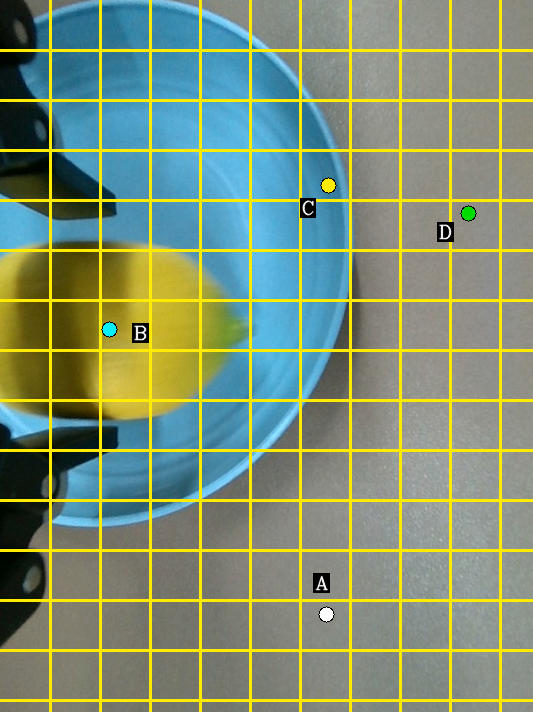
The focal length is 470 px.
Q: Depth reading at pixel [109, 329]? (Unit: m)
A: 0.138
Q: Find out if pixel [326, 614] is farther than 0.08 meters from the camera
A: yes
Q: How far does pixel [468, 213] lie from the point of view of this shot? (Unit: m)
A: 0.173
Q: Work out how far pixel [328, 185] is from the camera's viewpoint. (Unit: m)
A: 0.164
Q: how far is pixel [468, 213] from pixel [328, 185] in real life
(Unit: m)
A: 0.055
